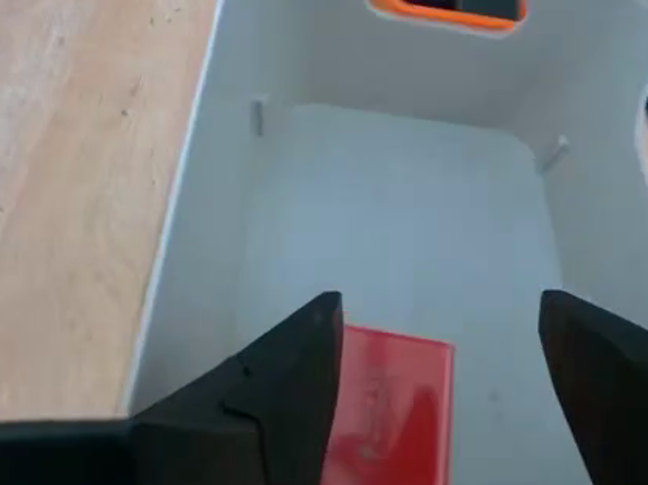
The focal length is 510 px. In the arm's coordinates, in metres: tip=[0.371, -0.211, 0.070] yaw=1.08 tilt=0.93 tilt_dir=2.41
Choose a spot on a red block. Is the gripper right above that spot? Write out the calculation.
Red block: at (387, 400)
Spot straight below the gripper: (377, 363)
Gap right in the picture: about 0.003 m
Gap up in the picture: about -0.010 m
Picture right, in the arm's axes = (cos(yaw), sin(yaw)) = (cos(1.08), sin(1.08)) = (0.471, 0.882)
Picture up, in the arm's axes = (-sin(yaw), cos(yaw)) = (-0.882, 0.471)
Move = gap right * picture right + gap up * picture up = 0.003 * (0.471, 0.882) + (-0.010) * (-0.882, 0.471) = (0.010, -0.002) m
New position = tip + move = (0.371, -0.211) + (0.010, -0.002) = (0.381, -0.213) m
Length of the move = sqrt(0.010^2 + (-0.002)^2) = 0.010 m
Lined up (within 0.02 m)? 0.010 < 0.02, so yes
